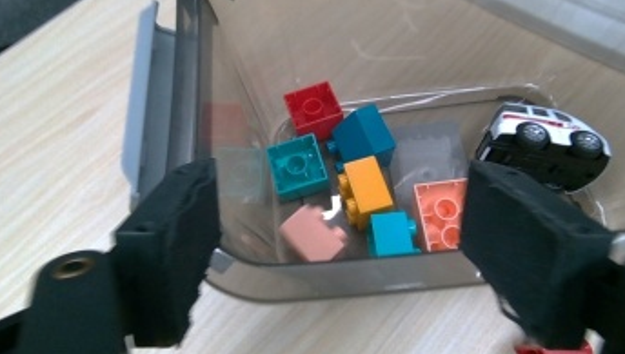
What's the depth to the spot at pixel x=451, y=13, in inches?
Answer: The spot at pixel x=451, y=13 is at a depth of 12.3 inches.
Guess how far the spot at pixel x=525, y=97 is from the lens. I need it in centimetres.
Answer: In this image, the depth of the spot at pixel x=525, y=97 is roughly 27.5 centimetres.
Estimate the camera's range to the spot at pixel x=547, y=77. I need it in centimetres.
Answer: The spot at pixel x=547, y=77 is at a depth of 28.2 centimetres.
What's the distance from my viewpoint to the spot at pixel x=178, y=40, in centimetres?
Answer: The spot at pixel x=178, y=40 is at a depth of 15.5 centimetres.
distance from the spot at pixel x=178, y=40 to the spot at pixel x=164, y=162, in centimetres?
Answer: The estimated distance from the spot at pixel x=164, y=162 to the spot at pixel x=178, y=40 is 5.3 centimetres.
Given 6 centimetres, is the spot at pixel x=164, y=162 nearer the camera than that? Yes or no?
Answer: no
